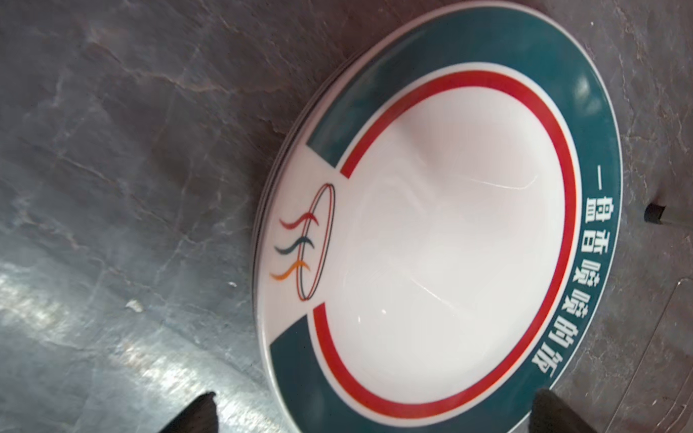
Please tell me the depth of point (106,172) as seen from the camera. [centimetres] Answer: Looks like 12.4 cm.
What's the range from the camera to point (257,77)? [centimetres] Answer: Depth: 13.4 cm.
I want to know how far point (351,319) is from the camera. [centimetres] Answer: Depth: 14.2 cm.
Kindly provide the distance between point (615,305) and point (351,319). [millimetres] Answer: About 284 mm apart.
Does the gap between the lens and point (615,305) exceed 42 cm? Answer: Nope.
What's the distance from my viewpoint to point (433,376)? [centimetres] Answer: Approximately 16.6 cm.
